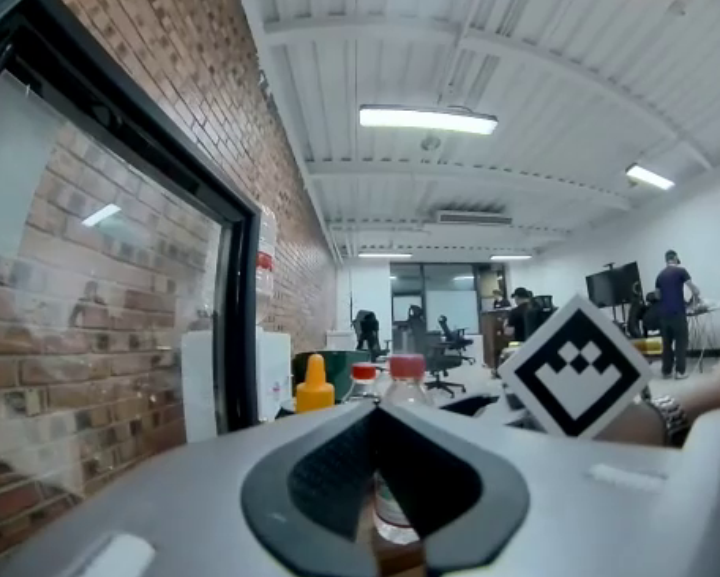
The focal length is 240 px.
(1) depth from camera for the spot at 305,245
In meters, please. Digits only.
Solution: 2.597
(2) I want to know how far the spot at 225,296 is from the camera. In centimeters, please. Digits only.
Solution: 28.9
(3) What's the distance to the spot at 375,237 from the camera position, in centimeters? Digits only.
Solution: 423.1
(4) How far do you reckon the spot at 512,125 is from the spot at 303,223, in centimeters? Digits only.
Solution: 254.3
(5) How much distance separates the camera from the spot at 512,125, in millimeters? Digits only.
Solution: 2017
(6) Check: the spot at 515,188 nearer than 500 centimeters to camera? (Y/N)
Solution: Y
